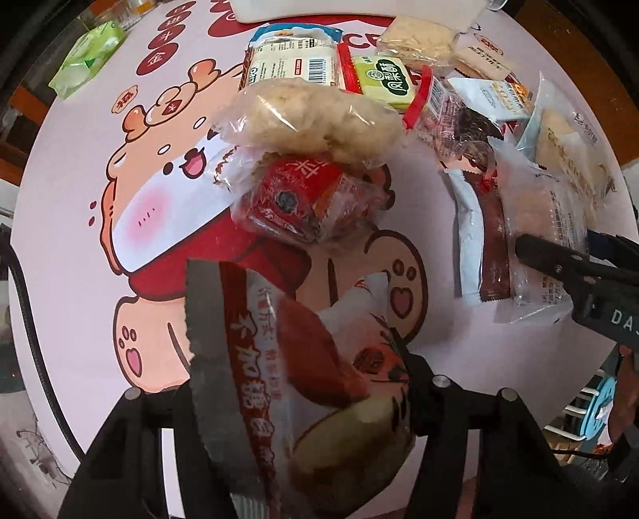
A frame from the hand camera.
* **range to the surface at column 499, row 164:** 4.6 inches
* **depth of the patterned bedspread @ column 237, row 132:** Not in frame
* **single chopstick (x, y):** Not found
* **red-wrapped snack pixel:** column 304, row 200
